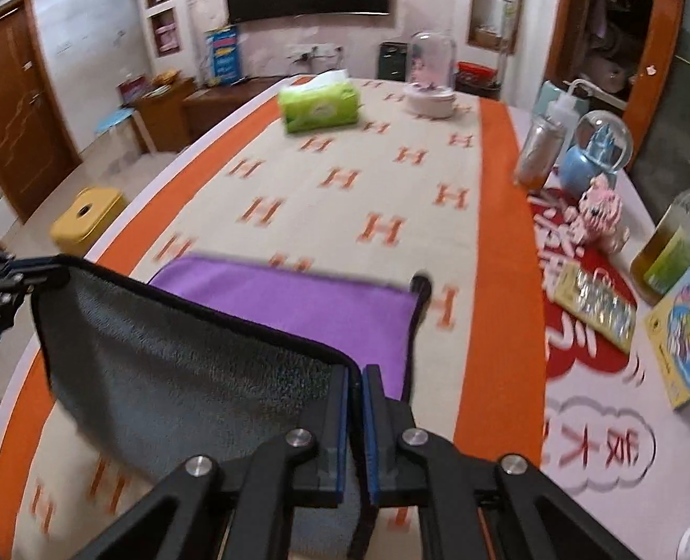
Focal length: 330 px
(1) What's farther from the viewpoint: the spot at pixel (x=93, y=161) or the spot at pixel (x=197, y=440)?
Solution: the spot at pixel (x=93, y=161)
(2) Please determine how far apart the spot at pixel (x=252, y=309) and the spot at pixel (x=363, y=76) are.
Solution: about 1.996 m
(3) What distance separates the spot at pixel (x=311, y=200) from the spot at pixel (x=197, y=440)?
Solution: about 0.309 m
